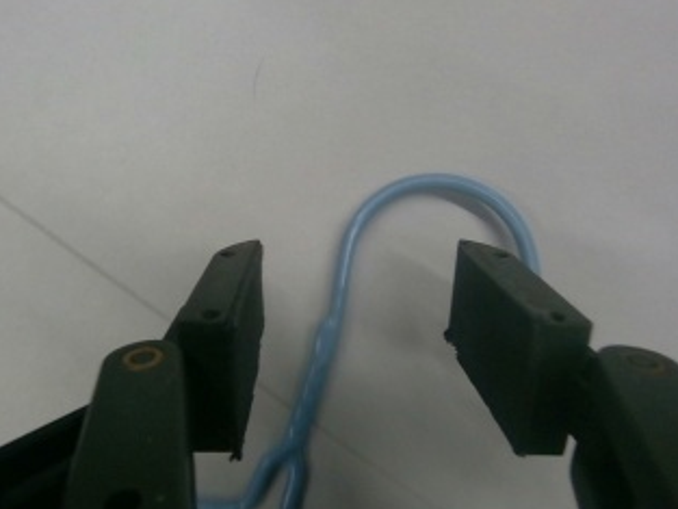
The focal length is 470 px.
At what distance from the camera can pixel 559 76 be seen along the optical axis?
13.1 cm

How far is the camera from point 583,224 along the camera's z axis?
0.126 metres

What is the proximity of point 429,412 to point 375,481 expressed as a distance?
0.88 inches

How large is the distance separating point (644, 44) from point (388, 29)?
6.9cm

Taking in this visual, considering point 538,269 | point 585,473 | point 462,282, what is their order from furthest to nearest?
point 538,269, point 462,282, point 585,473

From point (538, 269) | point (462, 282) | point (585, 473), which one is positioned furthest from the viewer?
point (538, 269)

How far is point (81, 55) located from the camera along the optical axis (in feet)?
0.450

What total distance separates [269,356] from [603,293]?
8.8cm

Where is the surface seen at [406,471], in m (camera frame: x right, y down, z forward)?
(0.017, 0.055, 0.121)

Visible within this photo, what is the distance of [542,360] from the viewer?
0.228 feet

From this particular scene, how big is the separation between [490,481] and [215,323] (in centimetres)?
9.0

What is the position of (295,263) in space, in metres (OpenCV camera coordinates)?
(-0.012, 0.002, 0.128)

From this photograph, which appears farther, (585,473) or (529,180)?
(529,180)

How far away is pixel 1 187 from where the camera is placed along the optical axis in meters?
0.133

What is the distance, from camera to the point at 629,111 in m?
0.129

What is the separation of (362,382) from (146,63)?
0.363ft

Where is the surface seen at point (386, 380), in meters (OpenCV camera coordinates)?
(0.012, 0.033, 0.123)

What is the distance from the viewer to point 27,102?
0.136 metres

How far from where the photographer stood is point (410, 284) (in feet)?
0.413

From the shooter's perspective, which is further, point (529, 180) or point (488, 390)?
point (529, 180)

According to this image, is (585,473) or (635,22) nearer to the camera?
(585,473)

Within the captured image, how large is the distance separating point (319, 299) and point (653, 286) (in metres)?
0.085

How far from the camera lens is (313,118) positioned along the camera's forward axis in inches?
5.21
